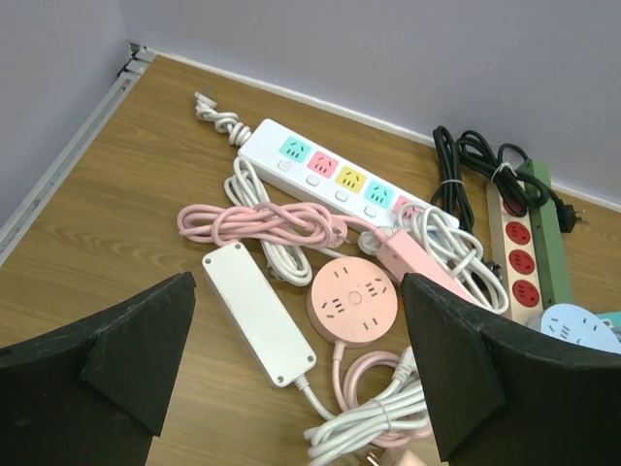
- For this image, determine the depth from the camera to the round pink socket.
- about 41.8 centimeters
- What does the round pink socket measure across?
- about 10.2 centimeters
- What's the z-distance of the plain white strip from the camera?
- about 38.7 centimeters
